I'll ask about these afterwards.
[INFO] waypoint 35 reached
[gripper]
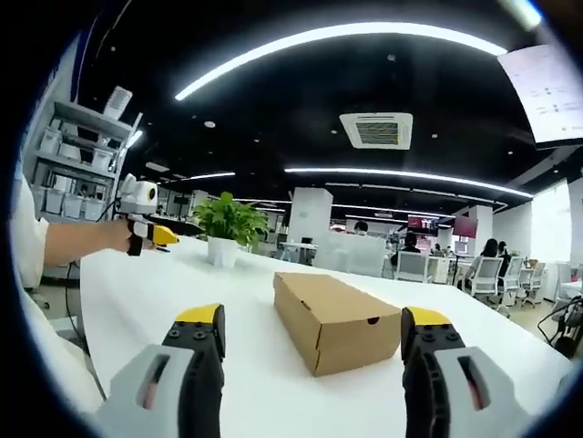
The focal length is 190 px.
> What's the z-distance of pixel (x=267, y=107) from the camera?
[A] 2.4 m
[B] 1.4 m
[A] 2.4 m
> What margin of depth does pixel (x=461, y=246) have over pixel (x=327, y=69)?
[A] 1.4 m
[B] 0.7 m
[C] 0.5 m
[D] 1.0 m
[D] 1.0 m
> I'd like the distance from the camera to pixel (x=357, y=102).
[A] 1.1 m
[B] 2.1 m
[B] 2.1 m
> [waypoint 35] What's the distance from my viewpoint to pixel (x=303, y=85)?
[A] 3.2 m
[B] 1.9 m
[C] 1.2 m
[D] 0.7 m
[B] 1.9 m
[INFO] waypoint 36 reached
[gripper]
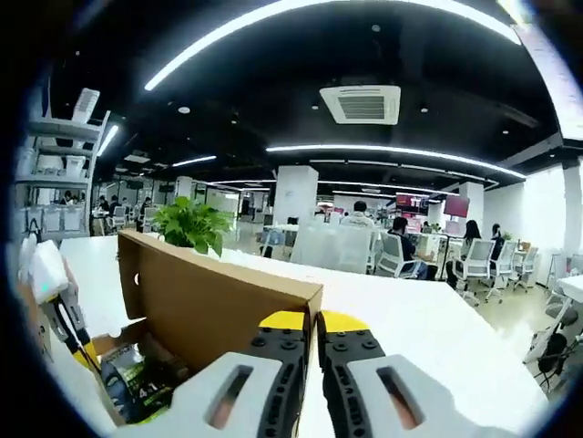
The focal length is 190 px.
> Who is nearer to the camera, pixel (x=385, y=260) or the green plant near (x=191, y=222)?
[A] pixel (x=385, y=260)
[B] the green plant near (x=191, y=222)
[B] the green plant near (x=191, y=222)
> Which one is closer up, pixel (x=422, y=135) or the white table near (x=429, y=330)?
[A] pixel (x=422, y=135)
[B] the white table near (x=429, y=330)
[B] the white table near (x=429, y=330)
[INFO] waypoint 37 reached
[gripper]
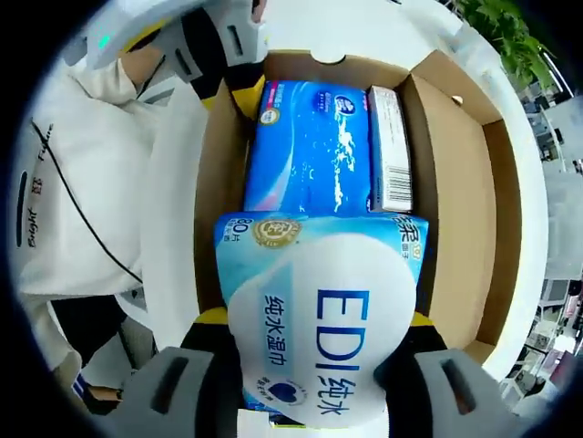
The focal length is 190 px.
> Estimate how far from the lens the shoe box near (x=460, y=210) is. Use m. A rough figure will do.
0.1 m
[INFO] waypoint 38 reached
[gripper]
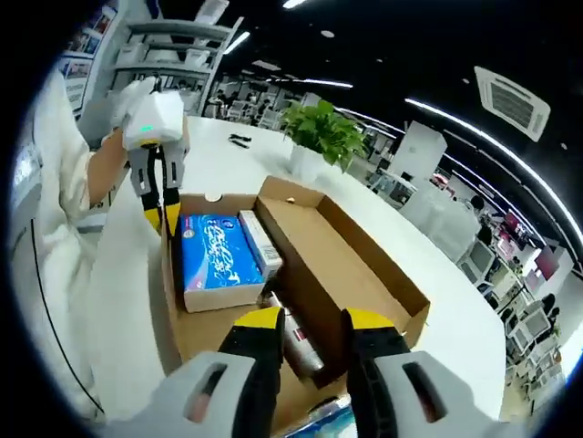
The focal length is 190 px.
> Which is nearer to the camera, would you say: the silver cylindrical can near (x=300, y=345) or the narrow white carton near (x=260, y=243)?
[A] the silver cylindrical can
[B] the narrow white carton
[A] the silver cylindrical can
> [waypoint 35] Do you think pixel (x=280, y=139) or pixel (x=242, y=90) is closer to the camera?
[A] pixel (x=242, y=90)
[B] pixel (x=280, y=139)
[A] pixel (x=242, y=90)
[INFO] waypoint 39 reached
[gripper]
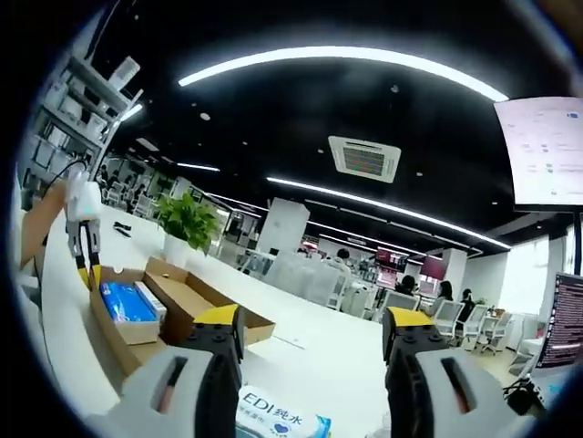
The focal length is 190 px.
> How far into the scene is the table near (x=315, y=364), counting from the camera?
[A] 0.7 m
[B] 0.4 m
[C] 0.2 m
[B] 0.4 m
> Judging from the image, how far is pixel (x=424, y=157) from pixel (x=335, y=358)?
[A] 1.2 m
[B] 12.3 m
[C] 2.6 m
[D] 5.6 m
[C] 2.6 m
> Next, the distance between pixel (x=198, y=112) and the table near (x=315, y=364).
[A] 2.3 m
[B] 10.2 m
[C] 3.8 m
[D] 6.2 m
[C] 3.8 m
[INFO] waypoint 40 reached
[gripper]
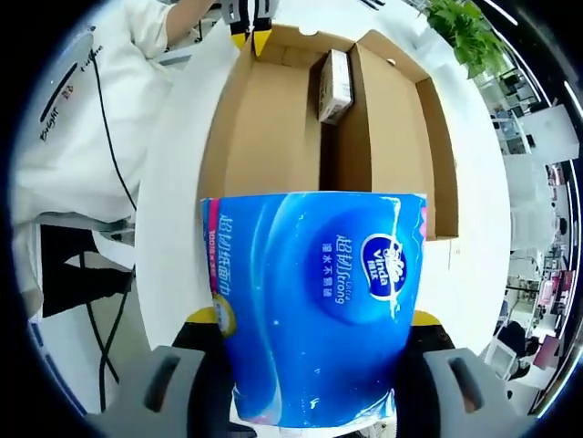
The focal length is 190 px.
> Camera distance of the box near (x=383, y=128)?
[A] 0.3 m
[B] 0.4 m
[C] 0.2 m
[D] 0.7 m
[C] 0.2 m
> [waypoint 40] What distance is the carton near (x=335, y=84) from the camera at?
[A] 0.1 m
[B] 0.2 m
[B] 0.2 m
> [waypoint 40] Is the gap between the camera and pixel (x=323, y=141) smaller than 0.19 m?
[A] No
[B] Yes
[A] No
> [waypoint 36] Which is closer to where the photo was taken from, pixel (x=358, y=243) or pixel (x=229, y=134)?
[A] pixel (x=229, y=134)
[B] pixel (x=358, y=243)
[B] pixel (x=358, y=243)
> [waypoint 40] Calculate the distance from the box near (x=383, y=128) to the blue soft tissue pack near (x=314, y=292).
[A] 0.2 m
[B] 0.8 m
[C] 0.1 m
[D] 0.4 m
[A] 0.2 m
